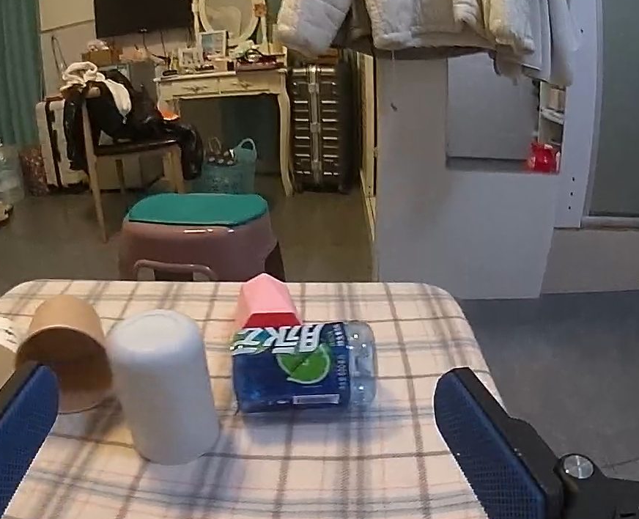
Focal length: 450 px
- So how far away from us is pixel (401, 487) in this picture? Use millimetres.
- 289 mm
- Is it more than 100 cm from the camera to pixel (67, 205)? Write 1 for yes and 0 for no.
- 1
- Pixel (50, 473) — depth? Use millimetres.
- 274 mm
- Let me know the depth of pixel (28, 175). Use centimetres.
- 267.1 cm
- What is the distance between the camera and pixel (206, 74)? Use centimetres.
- 230.7 cm
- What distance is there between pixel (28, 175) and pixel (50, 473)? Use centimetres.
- 311.0 cm
